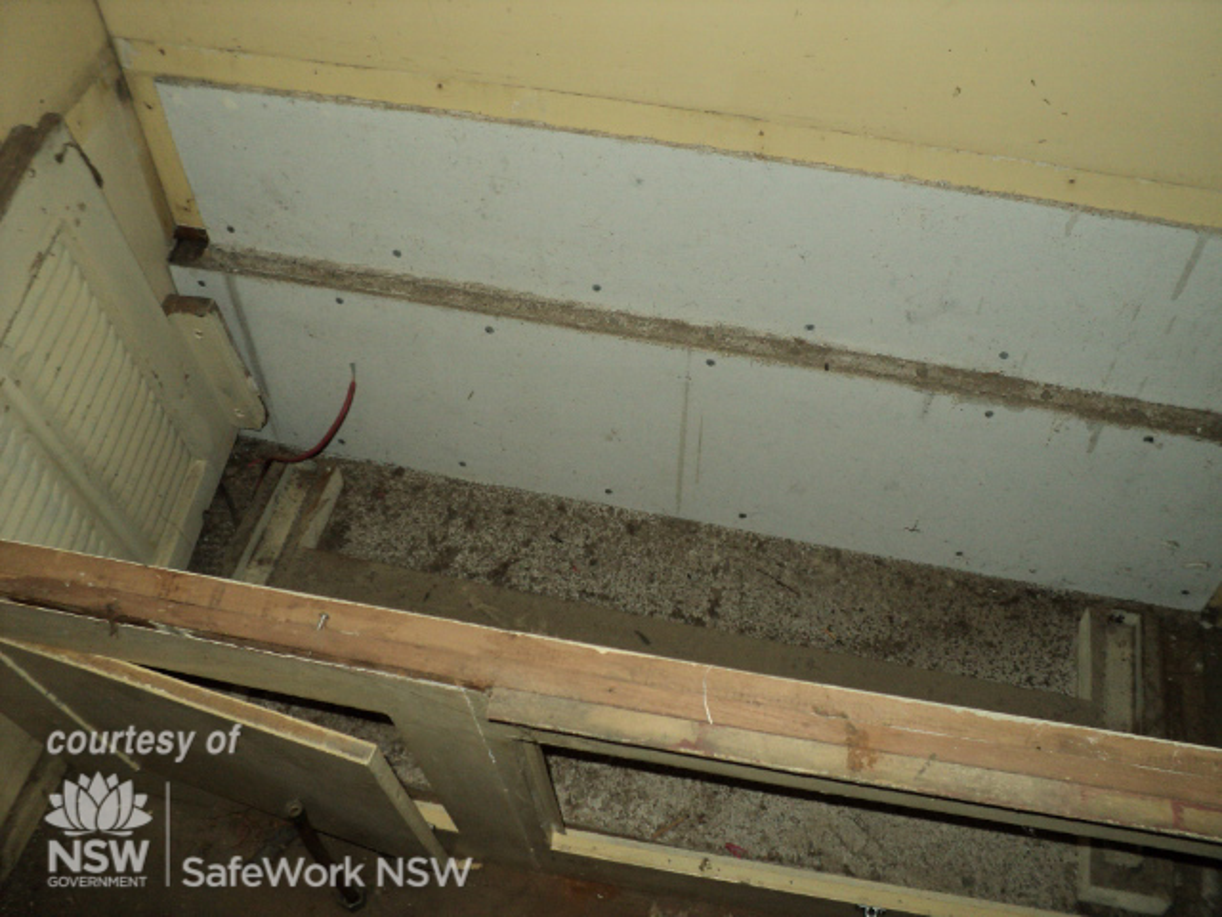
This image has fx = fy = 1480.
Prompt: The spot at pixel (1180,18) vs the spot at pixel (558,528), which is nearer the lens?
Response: the spot at pixel (1180,18)

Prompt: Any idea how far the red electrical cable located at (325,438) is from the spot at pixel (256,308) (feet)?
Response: I'd say 0.8 feet.

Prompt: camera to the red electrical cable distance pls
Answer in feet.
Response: It's roughly 6.8 feet from the lens.

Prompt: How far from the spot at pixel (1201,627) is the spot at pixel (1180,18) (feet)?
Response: Estimated: 2.9 feet.

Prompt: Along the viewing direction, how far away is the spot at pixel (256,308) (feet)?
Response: Approximately 6.3 feet.

